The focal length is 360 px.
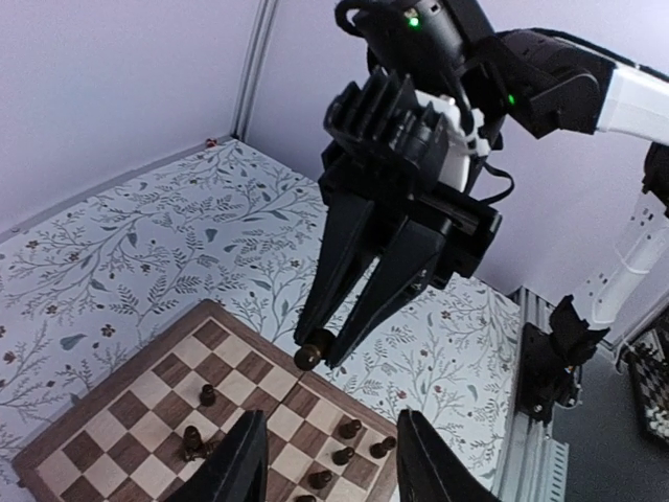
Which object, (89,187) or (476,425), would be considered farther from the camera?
(89,187)

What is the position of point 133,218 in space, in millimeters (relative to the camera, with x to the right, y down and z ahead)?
(-300, -42, 482)

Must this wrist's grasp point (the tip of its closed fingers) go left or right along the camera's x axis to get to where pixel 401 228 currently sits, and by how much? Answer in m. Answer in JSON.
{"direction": "right", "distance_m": 0.032}

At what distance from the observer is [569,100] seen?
0.169 meters

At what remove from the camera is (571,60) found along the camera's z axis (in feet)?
0.540

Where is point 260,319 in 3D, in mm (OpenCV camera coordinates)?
(-88, 91, 429)

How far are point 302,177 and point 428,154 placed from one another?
0.634m

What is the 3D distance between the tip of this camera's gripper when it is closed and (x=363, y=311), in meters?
0.074

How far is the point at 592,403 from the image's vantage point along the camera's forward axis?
473 millimetres

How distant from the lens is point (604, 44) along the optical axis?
0.397 meters

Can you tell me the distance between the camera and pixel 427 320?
20.34 inches

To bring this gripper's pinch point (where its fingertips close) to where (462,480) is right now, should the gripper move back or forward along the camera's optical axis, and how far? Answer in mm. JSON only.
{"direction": "back", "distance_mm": 36}

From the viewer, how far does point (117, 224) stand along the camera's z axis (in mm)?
463

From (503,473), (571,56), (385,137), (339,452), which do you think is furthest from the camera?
(503,473)

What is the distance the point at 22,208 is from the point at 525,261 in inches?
35.83

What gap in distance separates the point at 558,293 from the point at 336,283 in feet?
2.237

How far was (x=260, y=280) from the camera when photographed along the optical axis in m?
0.476

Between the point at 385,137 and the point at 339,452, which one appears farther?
the point at 339,452

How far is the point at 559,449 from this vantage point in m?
0.388

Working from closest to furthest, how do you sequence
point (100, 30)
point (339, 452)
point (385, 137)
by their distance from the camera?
point (385, 137), point (339, 452), point (100, 30)

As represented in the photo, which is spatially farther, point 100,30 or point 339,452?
point 100,30

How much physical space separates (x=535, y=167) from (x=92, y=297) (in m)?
0.723

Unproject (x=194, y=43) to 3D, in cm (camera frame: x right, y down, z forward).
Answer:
(-25.1, -37.1, 55.0)

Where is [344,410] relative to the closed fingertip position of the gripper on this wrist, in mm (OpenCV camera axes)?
(13, 118, 248)

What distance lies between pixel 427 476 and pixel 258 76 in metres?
0.815

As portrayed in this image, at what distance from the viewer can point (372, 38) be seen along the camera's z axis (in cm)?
17.8

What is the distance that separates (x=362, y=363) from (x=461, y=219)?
0.304 m
